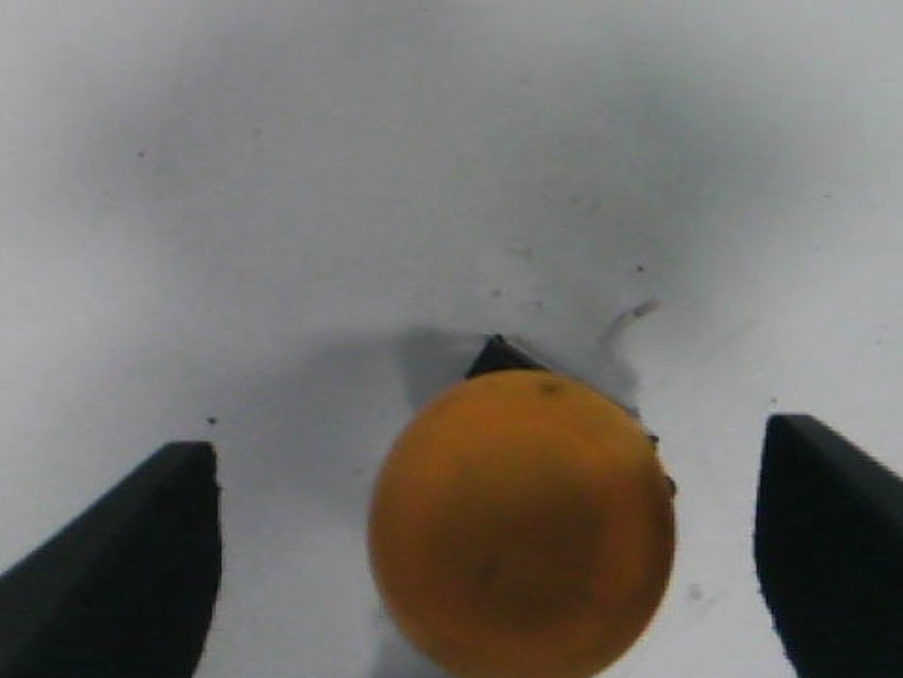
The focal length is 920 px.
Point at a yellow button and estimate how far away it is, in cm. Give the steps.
Location: (522, 517)
Edges: (370, 530), (673, 530)
Apparent size = 673 - 370 = 303 px
Real size ≈ 3.8 cm
Distance = focal length · real size / apparent size = 920 · 3.8 / 303 = 11.5 cm
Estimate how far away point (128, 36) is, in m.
0.20
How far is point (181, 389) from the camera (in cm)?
19.7
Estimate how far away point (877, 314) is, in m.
0.19
